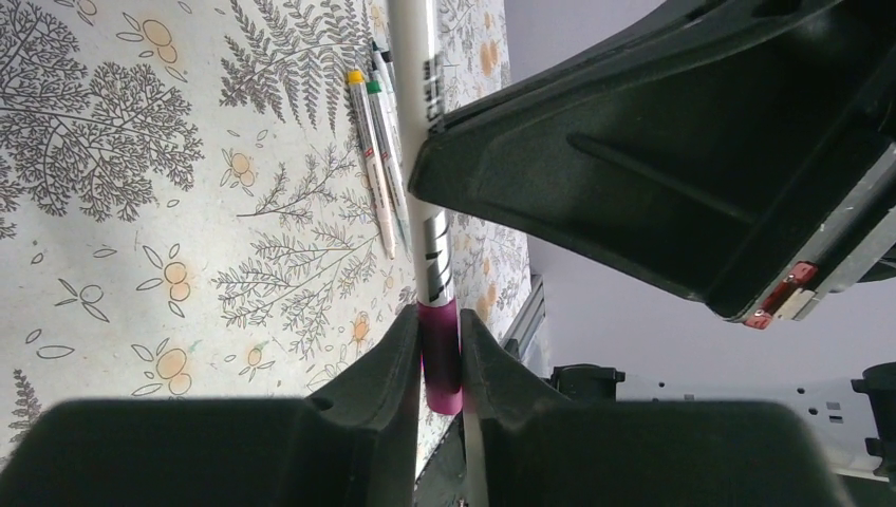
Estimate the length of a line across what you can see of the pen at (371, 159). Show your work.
Physical size ≈ 12.9 cm
Opposite edges: (353, 71), (393, 258)
Apparent size = √((393 - 353)² + (258 - 71)²) = 191 px
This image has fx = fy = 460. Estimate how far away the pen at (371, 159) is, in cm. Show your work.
Depth = focal length · physical size / apparent size = 460 · 12.9 / 191 = 31.1 cm
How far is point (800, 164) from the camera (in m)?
0.10
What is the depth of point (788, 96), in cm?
9.9
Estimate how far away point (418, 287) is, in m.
0.12
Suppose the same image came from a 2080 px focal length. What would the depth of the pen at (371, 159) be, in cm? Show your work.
Depth = focal length · physical size / apparent size = 2080 · 12.9 / 191 = 140.5 cm
